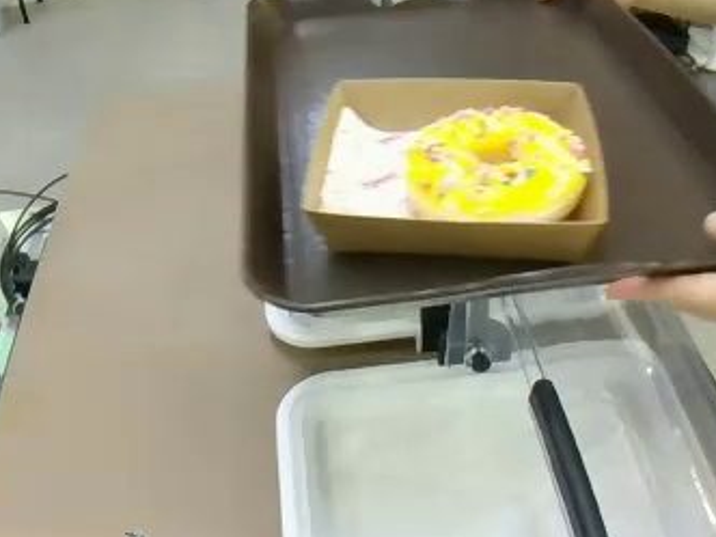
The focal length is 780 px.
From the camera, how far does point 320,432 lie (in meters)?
0.578

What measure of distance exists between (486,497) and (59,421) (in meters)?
0.349

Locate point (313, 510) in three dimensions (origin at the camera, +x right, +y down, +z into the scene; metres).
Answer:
(-0.030, 0.165, 0.519)

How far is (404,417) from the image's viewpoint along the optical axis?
585 mm

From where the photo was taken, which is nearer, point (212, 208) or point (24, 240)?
point (212, 208)

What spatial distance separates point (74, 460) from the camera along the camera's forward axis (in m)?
0.576

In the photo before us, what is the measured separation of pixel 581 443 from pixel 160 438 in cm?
32.3

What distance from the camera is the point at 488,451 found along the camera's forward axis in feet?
1.820

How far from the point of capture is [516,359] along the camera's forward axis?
600 mm

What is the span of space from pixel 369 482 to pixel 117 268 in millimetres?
361

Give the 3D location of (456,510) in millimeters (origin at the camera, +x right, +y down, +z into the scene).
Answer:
(68, 165, 518)

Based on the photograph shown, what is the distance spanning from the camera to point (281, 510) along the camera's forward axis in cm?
50.5

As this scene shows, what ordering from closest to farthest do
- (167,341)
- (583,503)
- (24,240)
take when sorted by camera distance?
1. (583,503)
2. (167,341)
3. (24,240)

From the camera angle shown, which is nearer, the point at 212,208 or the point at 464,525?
the point at 464,525

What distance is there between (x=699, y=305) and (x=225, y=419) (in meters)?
0.373

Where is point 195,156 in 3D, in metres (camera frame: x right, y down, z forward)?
(-0.190, -0.134, 0.902)

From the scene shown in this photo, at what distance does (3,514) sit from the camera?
536 mm

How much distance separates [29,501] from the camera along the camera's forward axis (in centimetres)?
54.6

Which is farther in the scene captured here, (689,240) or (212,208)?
(212,208)

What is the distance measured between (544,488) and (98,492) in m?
0.331

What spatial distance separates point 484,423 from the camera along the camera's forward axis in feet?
1.889

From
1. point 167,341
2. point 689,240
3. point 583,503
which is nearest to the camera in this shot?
point 583,503

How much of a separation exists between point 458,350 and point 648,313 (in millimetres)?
184
